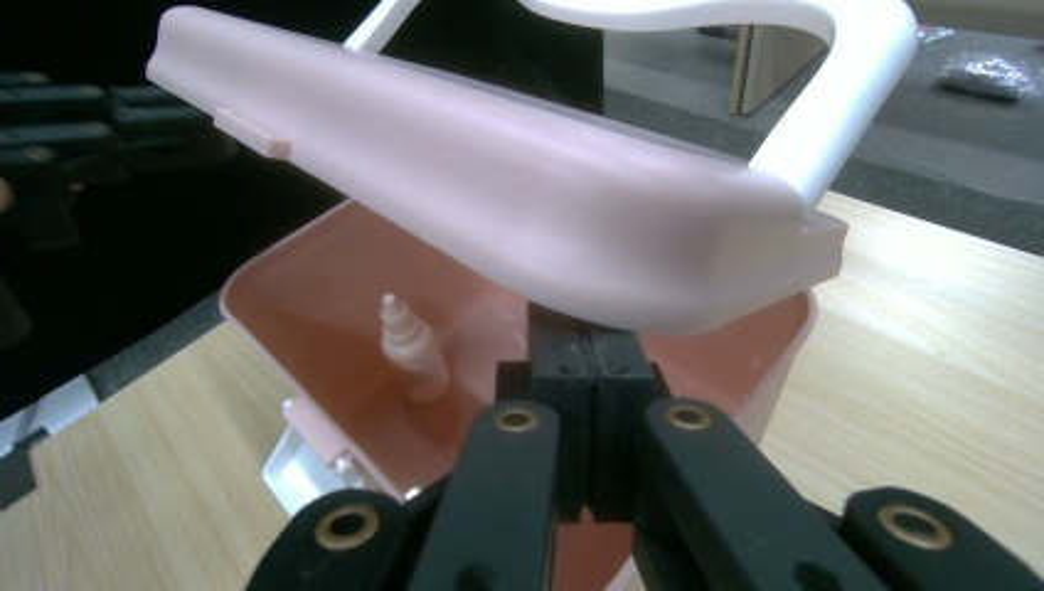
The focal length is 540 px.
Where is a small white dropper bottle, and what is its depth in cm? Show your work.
Pixel: (412, 348)
Edge pixels: (387, 359), (435, 335)
Apparent span = sqrt((435 - 387)^2 + (359 - 335)^2) = 54 px
Physical span ≈ 3.1 cm
Distance = focal length * physical span / apparent span = 540 * 3.1 / 54 = 31.0 cm
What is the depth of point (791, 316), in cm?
21.6
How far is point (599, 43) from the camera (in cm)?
131.3
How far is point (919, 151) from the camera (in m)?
1.41
